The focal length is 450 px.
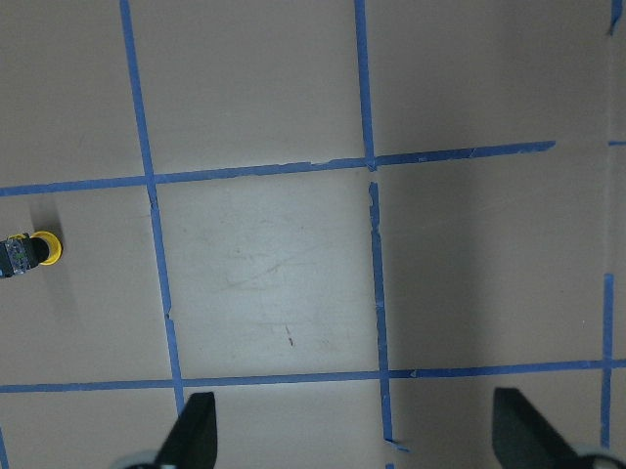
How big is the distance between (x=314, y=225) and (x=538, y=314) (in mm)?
260

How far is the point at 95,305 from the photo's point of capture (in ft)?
1.72

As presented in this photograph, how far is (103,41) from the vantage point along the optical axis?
18.62 inches

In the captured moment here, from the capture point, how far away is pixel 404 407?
0.52m

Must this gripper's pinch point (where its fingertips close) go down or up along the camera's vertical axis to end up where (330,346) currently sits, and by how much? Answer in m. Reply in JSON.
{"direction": "down", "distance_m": 0.069}

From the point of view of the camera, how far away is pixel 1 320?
0.54m

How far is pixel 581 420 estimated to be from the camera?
504 millimetres

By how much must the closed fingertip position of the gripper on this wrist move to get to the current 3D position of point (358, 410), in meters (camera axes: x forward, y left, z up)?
(0.361, -0.036, -0.146)

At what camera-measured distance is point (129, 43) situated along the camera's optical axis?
1.546ft

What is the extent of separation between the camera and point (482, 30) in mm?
444

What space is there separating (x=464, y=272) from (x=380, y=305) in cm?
9.7

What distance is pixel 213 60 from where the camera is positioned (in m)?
0.47

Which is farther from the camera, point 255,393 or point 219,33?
point 255,393

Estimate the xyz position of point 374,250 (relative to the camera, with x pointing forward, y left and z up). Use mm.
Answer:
(489, -61, -18)

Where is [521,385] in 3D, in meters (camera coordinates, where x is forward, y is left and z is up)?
(0.502, -0.227, -0.169)

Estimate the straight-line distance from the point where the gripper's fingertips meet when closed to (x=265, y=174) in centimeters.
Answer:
35.2

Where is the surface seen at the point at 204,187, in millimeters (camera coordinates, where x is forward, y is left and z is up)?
(491, 122, 51)

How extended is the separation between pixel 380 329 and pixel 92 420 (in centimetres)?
36.8

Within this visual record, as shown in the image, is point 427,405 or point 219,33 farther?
point 427,405

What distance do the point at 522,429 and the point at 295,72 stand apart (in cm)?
41.2

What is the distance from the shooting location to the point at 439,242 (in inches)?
18.98

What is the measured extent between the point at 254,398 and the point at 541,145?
41.8cm

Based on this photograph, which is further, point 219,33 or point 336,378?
point 336,378

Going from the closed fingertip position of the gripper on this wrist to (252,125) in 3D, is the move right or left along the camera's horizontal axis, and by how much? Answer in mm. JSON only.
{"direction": "left", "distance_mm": 80}

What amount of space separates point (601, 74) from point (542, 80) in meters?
0.06
